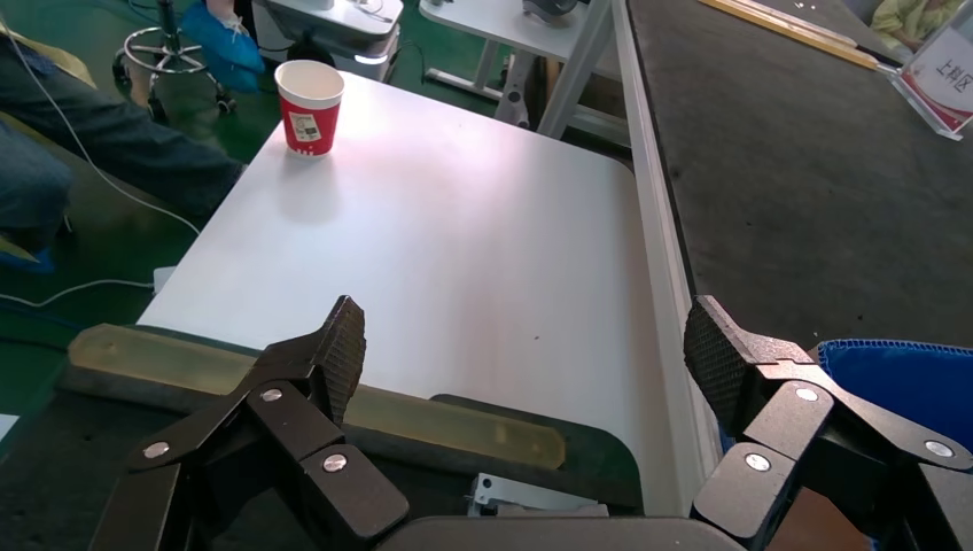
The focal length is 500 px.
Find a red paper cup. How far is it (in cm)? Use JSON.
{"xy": [311, 105], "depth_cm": 64.1}
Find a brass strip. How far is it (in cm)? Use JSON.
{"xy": [396, 418], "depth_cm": 45.9}
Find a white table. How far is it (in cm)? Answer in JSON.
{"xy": [459, 253], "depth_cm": 68.9}
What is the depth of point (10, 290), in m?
1.373
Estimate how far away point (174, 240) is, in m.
1.603
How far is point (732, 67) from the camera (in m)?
0.749
